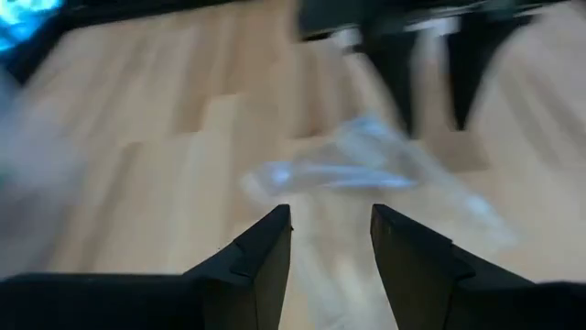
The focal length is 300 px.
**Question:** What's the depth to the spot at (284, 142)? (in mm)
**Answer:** 296 mm.

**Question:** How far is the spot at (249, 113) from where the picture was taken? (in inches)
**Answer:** 12.8 in.

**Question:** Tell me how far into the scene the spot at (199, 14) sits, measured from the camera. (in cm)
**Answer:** 47.2 cm.

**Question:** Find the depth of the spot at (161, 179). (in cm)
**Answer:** 28.9 cm.

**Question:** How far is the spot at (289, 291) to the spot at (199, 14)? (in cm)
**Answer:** 45.1 cm.

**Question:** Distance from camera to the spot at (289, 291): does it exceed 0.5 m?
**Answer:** No.

